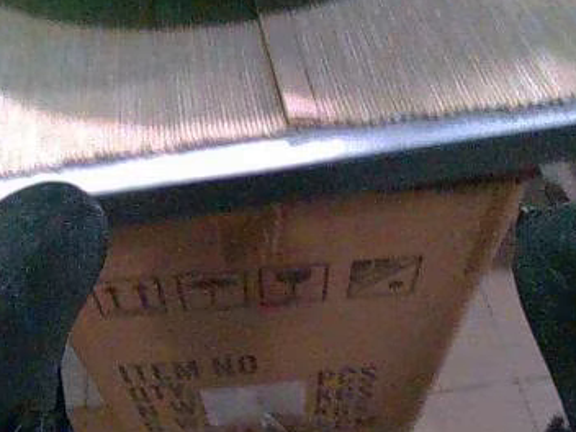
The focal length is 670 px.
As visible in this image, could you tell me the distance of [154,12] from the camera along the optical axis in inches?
8.14

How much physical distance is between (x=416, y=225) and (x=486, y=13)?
24.7 centimetres

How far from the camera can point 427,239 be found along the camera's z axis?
1.499 feet

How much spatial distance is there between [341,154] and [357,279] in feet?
1.05

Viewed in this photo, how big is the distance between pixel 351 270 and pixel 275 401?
10.81 inches

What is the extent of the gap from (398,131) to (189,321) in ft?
1.20

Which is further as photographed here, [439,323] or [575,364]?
[439,323]

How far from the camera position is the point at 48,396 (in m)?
0.08

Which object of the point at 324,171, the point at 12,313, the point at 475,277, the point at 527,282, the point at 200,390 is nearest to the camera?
the point at 12,313

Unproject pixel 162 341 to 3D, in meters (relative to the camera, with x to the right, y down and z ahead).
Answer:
(-0.101, 0.100, 0.539)

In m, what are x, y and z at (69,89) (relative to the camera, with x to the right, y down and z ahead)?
(-0.064, -0.037, 0.189)

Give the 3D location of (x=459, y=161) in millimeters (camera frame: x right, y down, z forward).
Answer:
(47, -15, 185)

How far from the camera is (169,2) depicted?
0.685 feet

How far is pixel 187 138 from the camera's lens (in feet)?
0.58

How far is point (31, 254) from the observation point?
0.249ft

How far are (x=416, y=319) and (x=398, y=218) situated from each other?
6.12 inches

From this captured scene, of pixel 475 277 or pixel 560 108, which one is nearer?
pixel 560 108

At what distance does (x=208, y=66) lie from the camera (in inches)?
7.59

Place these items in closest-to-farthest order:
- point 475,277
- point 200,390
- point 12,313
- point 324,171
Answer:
point 12,313, point 324,171, point 475,277, point 200,390

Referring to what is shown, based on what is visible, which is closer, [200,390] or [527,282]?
[527,282]

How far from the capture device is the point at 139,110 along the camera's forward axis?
184 mm

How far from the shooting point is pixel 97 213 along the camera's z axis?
9.8 cm

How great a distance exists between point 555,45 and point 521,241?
4.55 inches
